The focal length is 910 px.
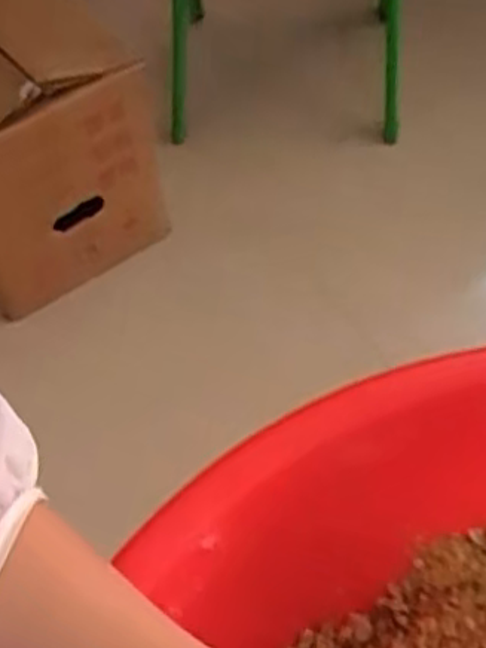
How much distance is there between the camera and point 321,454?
0.484 metres

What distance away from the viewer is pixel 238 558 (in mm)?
480

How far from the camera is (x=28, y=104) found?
1.211m

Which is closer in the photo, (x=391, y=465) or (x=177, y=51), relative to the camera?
(x=391, y=465)

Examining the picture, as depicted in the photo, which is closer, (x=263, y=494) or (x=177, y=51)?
(x=263, y=494)

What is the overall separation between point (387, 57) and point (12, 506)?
155.1 cm

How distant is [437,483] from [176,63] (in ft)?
4.826

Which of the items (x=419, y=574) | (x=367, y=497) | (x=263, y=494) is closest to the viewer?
(x=263, y=494)

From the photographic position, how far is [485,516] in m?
0.559

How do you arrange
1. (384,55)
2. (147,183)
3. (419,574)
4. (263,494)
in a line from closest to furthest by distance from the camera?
(263,494)
(419,574)
(147,183)
(384,55)

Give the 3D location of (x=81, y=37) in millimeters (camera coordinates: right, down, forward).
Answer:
(-236, -415, 1324)

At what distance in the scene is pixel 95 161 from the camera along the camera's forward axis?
1.366m

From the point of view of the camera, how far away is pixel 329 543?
52.0 centimetres

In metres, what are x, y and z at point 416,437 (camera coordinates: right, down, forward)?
(0.097, 0.064, 0.509)

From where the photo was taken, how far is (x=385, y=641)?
563 mm

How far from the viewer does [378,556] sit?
1.842 ft

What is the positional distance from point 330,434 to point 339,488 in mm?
36

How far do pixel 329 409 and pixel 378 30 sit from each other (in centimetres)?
142.6

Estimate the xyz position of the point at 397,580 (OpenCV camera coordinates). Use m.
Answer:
(0.099, 0.165, 0.581)

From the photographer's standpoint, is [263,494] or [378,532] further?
[378,532]

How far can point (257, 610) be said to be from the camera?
1.653 feet

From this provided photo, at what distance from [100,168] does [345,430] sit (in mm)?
972

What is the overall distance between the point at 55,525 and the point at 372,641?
25.3 centimetres
